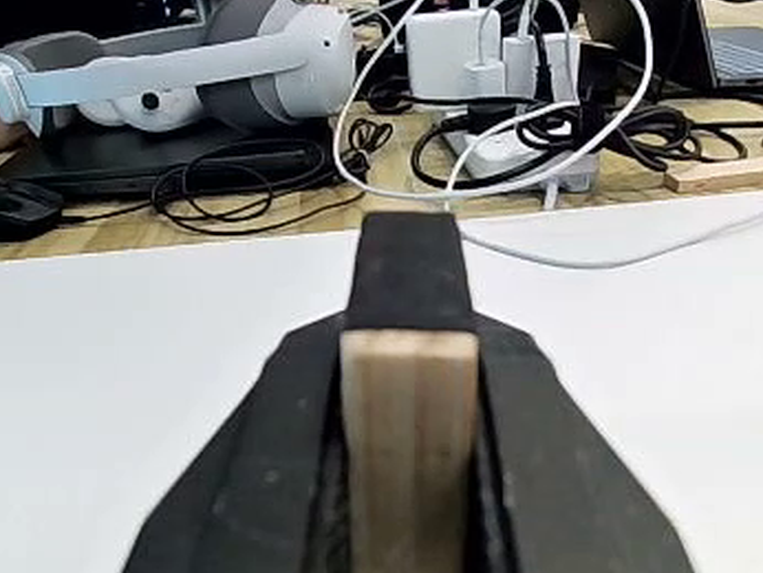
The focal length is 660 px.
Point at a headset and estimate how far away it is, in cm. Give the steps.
Pixel: (270, 62)
Edge pixels: (3, 119), (352, 32)
Span in the image = √((352 - 3)² + (119 - 32)²) = 360 px
Real span ≈ 29.1 cm
Distance = focal length × real span / span in the image = 660 × 29.1 / 360 = 53.4 cm
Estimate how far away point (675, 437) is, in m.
0.245
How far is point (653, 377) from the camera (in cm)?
27.6
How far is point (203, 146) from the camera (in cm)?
52.7
